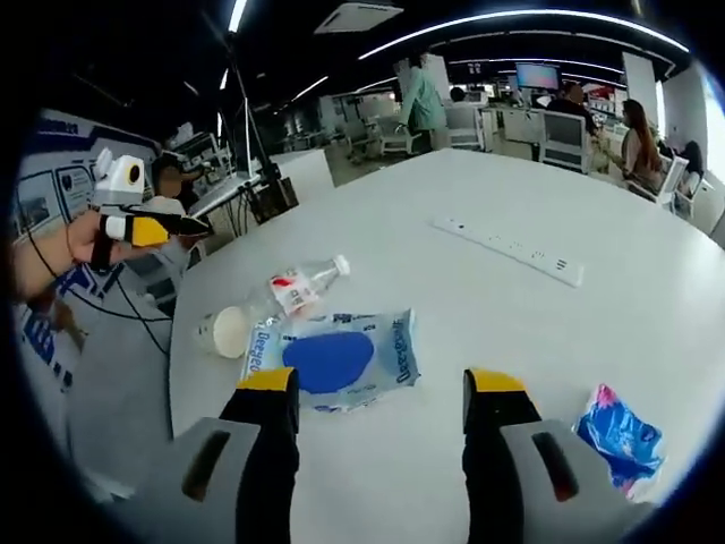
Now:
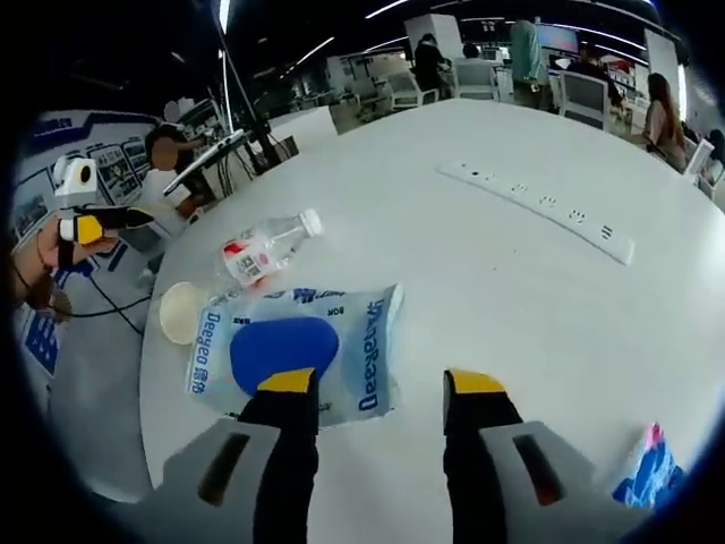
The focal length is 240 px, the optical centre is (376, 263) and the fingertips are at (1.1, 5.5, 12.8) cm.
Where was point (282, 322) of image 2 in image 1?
[326, 337]
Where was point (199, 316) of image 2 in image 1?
[250, 335]
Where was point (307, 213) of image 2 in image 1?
[338, 257]
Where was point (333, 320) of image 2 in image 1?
[368, 333]
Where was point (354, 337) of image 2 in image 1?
[385, 342]
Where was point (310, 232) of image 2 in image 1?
[341, 273]
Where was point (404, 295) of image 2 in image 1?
[416, 317]
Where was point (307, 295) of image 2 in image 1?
[345, 318]
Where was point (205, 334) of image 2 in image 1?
[257, 349]
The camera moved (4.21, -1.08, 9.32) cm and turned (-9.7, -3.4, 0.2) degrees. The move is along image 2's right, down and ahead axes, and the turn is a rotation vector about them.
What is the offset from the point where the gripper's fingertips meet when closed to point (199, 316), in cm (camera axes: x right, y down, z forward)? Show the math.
Match in image 1: (250, 335)
Lens distortion: too large to triangulate
Depth by eye ≈ 22.3 cm
Right of the camera ≈ -21.1 cm
Down from the camera ≈ 6.4 cm
From the fingertips = (right, down, depth) - fingertips = (-21.1, 6.4, 22.3) - (1.1, 5.5, 12.8) = (-22.2, 0.9, 9.5) cm
Would the fingertips close on that exact spot? no
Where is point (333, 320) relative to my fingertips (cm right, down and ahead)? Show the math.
Match in image 1: (368, 333)
Lens distortion: small
Without the rotation = (368, 333) rotated by (9.7, 3.4, -0.2) degrees = (382, 291)
Disparity in x = 382 - 333 = 49 px
Pixels from centre = 382 - 376 = 6 px
Depth = (focal length · move right - pixels from centre · move ahead) / disparity = (240 · 4.21 - 6 · 9.32) / 49 = (1010.4 - 55.92) / 49 = 954.48 / 49 = 19.5 cm
Right of the camera ≈ -3.6 cm
Down from the camera ≈ 4.8 cm
From the fingertips = (right, down, depth) - fingertips = (-3.6, 4.8, 19.5) - (1.1, 5.5, 12.8) = (-4.7, -0.7, 6.7) cm
Would the fingertips close on that exact spot? no
